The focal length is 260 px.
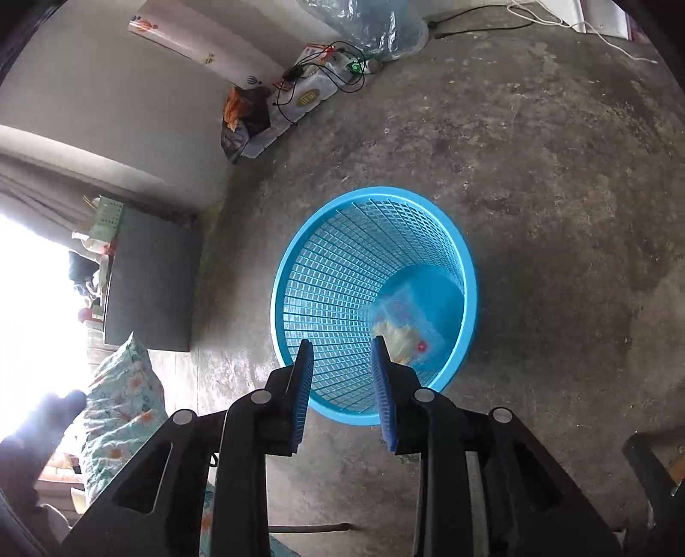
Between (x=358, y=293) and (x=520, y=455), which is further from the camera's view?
(x=358, y=293)

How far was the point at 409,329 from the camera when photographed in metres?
0.40

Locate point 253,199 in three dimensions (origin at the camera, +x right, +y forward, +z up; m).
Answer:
(-0.302, 0.860, 0.292)

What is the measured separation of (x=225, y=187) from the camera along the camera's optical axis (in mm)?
1057

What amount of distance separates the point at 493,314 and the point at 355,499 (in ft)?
1.56

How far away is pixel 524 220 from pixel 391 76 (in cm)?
57.1

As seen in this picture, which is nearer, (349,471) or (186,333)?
(349,471)

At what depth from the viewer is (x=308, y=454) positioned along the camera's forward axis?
0.53 metres

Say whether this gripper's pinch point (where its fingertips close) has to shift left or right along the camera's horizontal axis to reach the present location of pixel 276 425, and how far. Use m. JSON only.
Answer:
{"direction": "left", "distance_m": 0.020}

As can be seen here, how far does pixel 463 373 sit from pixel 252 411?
39.0cm

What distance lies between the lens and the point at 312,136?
0.73 meters

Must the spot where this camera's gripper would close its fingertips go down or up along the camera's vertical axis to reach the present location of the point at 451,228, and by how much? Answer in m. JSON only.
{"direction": "up", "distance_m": 0.083}

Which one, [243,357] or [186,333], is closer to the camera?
[243,357]

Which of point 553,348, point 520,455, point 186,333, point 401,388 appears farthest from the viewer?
point 186,333

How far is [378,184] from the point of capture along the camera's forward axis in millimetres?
544

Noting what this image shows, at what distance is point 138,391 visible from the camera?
40.6 cm

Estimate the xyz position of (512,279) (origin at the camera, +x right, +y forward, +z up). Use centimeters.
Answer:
(26.9, 34.8, 0.5)

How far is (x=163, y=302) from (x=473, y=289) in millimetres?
1130

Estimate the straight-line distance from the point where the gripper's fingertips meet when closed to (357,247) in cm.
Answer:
25.9

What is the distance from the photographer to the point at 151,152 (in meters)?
0.77

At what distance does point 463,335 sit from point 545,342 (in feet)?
0.79

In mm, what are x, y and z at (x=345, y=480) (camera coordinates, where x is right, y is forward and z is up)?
(13, 457, -428)

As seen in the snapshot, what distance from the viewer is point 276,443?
0.214ft

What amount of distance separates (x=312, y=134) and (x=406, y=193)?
0.64m

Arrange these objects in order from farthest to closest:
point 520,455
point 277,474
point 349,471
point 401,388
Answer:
point 277,474, point 349,471, point 401,388, point 520,455

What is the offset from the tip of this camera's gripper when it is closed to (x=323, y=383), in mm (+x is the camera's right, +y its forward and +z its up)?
(-20, 176, -86)

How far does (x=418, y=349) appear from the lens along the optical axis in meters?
0.39
